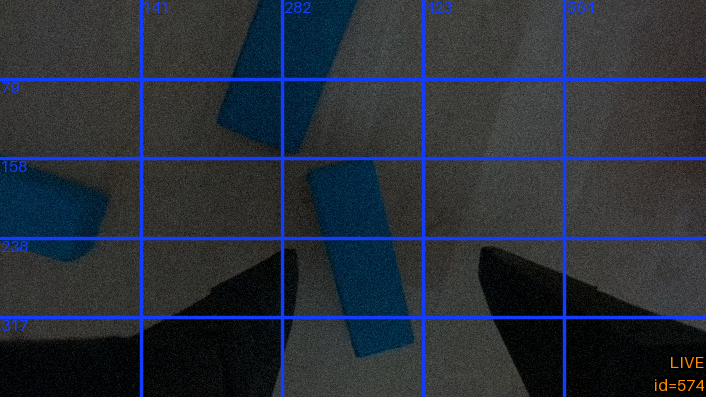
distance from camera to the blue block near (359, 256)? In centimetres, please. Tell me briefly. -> 12.9 cm, roughly.
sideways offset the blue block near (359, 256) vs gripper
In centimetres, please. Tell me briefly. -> 0.9 cm left, more or less.
